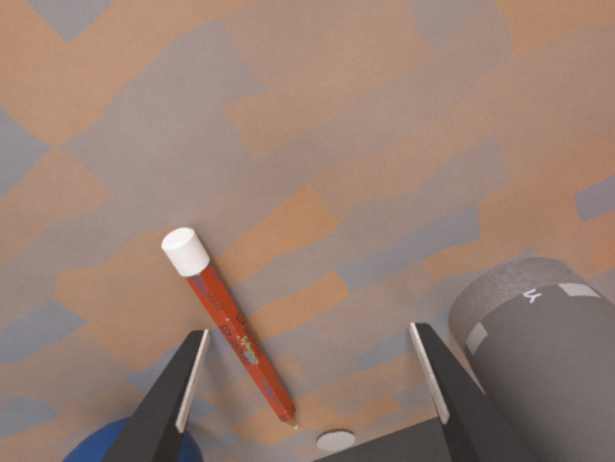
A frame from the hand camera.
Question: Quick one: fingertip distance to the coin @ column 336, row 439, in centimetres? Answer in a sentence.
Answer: The straight-line distance between the gripper tips and the coin @ column 336, row 439 is 10.5 cm.

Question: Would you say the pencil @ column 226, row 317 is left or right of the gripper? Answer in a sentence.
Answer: To grasp the pencil @ column 226, row 317, the jaws have to slide left.

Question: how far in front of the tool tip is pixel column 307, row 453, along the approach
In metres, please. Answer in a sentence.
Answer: Depth-wise, along the approach, pixel column 307, row 453 lies in front of the fingers by 0.007 m.

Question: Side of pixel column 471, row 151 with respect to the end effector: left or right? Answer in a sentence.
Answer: With the gripper as reference, pixel column 471, row 151 sits to the right.

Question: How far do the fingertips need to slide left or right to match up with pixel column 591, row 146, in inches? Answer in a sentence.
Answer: In the left-right direction, pixel column 591, row 146 is displaced from the claw by 3.5 in to the right.

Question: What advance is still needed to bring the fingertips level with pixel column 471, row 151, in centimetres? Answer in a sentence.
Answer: Looking down the gripper's axis, the fingertips are behind pixel column 471, row 151 by 0.5 cm.

